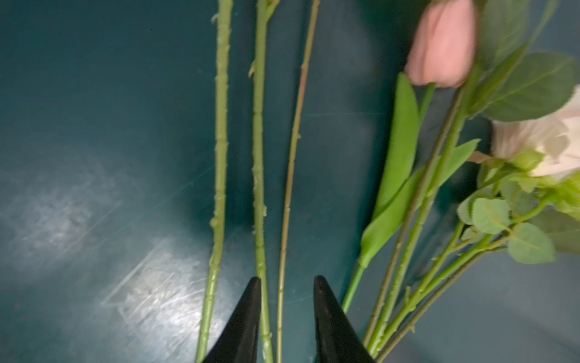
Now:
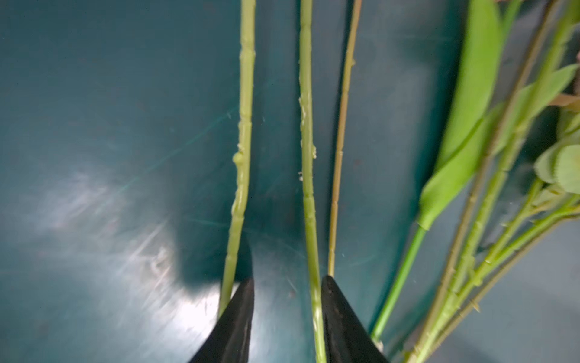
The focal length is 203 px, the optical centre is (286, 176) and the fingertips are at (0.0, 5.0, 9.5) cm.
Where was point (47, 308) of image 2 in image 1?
[21, 353]
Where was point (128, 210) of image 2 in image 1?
[99, 265]
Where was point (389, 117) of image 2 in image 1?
[332, 176]
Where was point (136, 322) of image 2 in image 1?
[103, 359]
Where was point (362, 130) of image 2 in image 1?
[308, 189]
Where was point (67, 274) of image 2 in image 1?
[42, 322]
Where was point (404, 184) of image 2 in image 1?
[347, 229]
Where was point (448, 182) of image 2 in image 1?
[381, 230]
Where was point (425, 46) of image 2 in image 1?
[363, 119]
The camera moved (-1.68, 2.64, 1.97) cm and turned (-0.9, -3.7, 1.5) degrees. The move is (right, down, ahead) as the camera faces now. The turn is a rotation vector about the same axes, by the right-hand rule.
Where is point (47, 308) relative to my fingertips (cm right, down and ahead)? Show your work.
Same point in image 1: (21, 353)
Lens distortion: small, but non-square pixels can throw off triangulation
Estimated depth ≈ 7.6 cm
Right of the camera ≈ -9.0 cm
Down from the camera ≈ 4.7 cm
Offset = (right, down, depth) − fingertips = (-9.0, 4.7, 7.6) − (0.0, 5.0, 9.5) = (-9.0, -0.3, -1.9) cm
Is that point where the fingertips would close? no
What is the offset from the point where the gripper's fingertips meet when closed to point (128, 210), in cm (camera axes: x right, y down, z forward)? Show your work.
Same point in image 1: (99, 265)
Lens distortion: small
Without the rotation = (99, 265) rotated by (0.9, 3.7, -1.5) degrees = (125, 261)
Disparity in y = 261 − 210 = 51 px
Pixels from centre = 261 − 176 = 85 px
Depth = (focal length × move down − pixels from centre × move ahead) / disparity = (203 × 2.64 − 85 × 1.97) / 51 = (535.92 − 167.45) / 51 = 368.47 / 51 = 7.2 cm
Right of the camera = (x − centre x) × depth / focal length = (128 − 286) × 7.2 / 203 = -5.6 cm
Down from the camera = (y − centre y) × depth / focal length = (210 − 176) × 7.2 / 203 = 1.2 cm
Offset = (right, down, depth) − fingertips = (-5.6, 1.2, 7.2) − (0.0, 5.0, 9.5) = (-5.6, -3.8, -2.3) cm
Is that point where the fingertips would close? no
